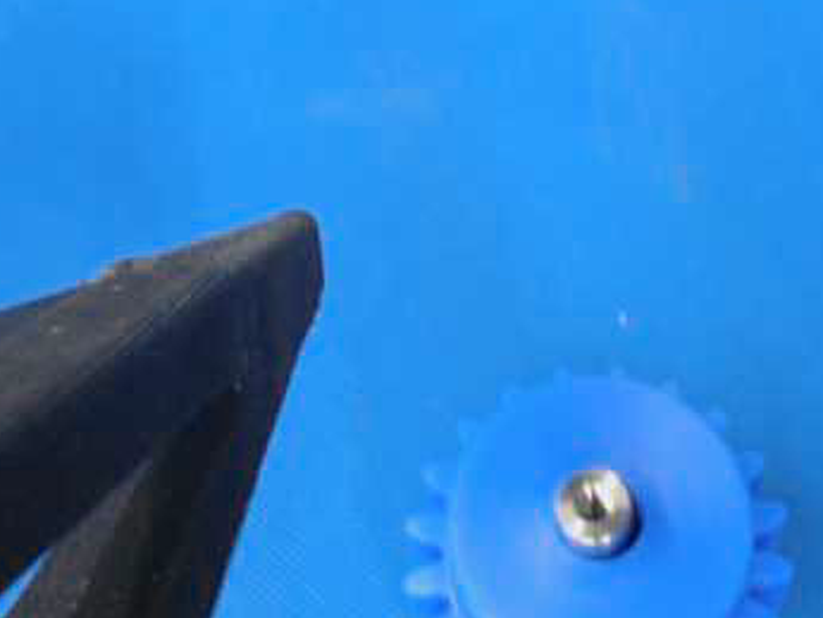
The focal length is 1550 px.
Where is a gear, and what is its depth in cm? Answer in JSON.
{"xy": [542, 571], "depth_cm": 23.6}
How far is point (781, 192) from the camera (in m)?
0.324
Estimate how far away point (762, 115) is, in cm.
33.5
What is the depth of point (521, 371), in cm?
30.1
